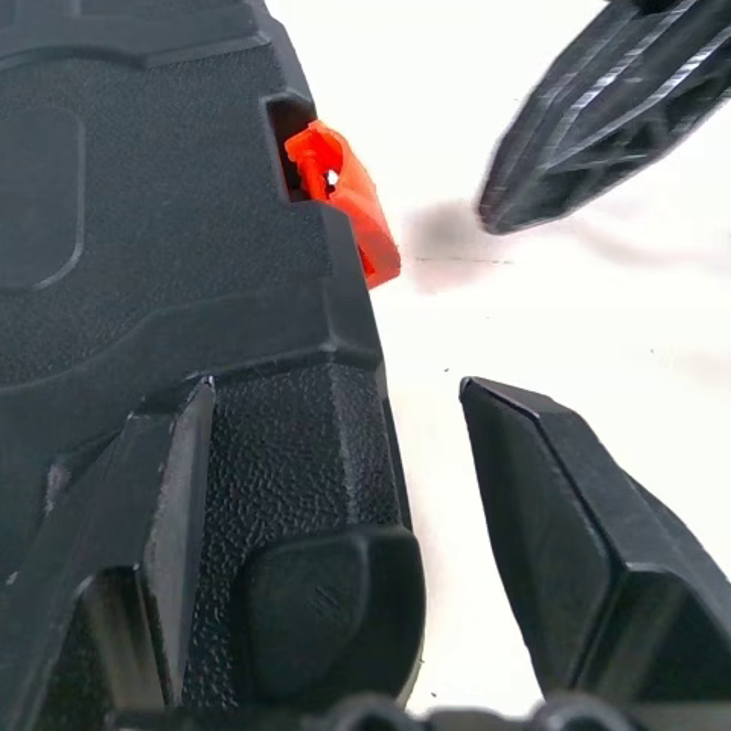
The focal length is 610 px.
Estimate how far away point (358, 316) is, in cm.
11.1
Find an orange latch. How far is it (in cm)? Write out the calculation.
Location: (319, 151)
Edge pixels: (304, 132), (397, 274)
Apparent size = sqrt((397 - 304)^2 + (274 - 132)^2) = 170 px
True size: about 4.1 cm
Distance from the camera = focal length * true size / apparent size = 610 * 4.1 / 170 = 14.7 cm
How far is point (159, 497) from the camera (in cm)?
6.9
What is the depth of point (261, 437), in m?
0.101
